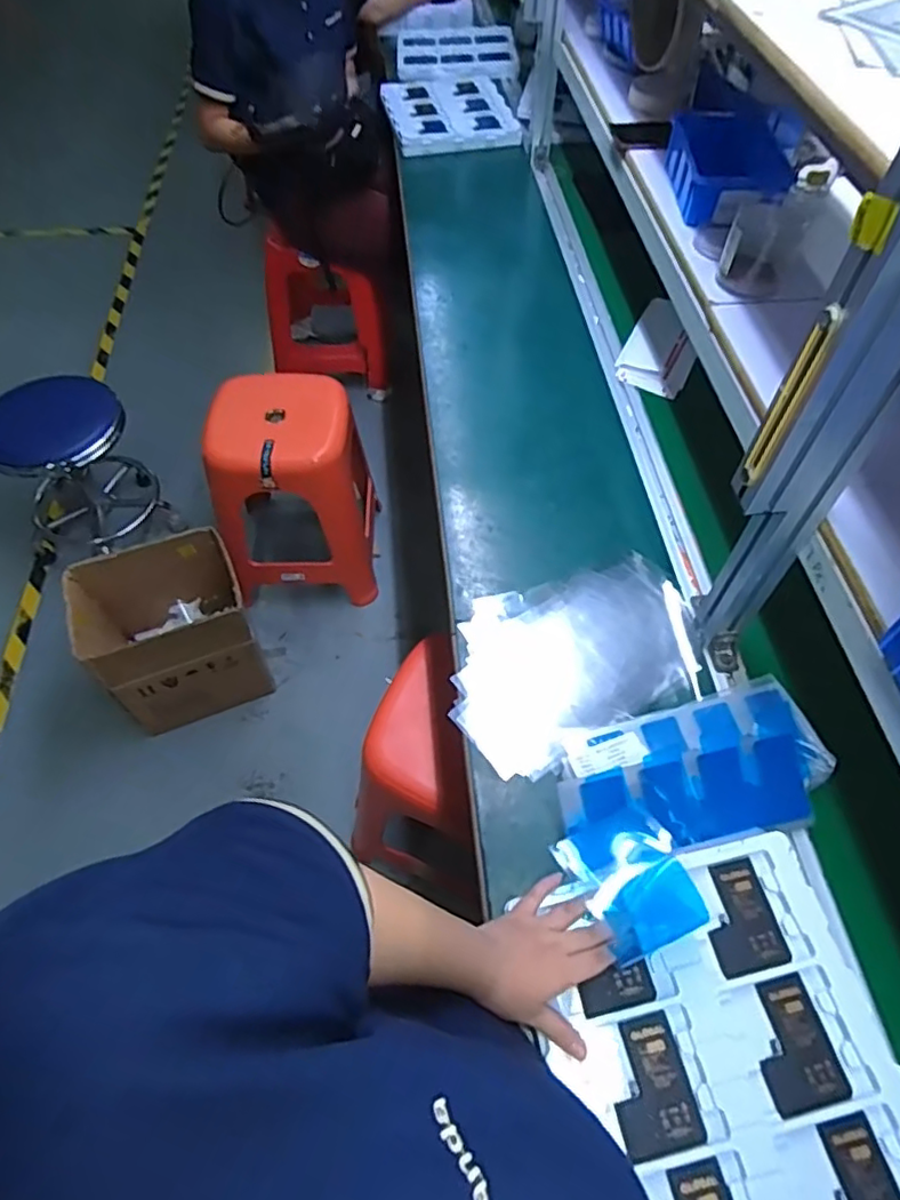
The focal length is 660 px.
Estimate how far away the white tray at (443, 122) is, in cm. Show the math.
Edge pixels: (389, 121), (513, 112)
Actual span ≈ 28.9 cm
Apparent span = √((513 − 389)² + (121 − 112)²) = 124 px
Depth = focal length × actual span / apparent span = 660 × 28.9 / 124 = 153.8 cm
